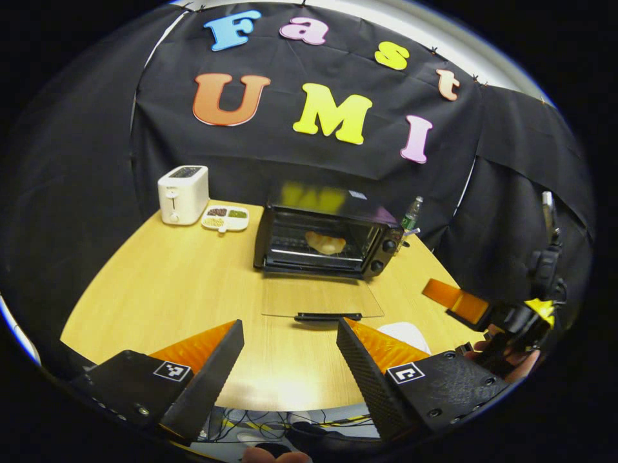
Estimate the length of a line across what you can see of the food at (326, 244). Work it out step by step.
Real size ≈ 9.4 cm
Opposite edges: (306, 240), (343, 248)
Apparent size = √((343 − 306)² + (248 − 240)²) = 38 px
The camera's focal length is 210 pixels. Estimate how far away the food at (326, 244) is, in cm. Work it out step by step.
Distance = focal length × real size ÷ apparent size = 210 × 9.4 ÷ 38 = 51.9 cm
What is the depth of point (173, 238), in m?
0.489
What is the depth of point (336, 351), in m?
0.321
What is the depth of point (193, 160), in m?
0.694
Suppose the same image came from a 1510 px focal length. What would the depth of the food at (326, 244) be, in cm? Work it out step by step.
Distance = focal length × real size ÷ apparent size = 1510 × 9.4 ÷ 38 = 373.5 cm
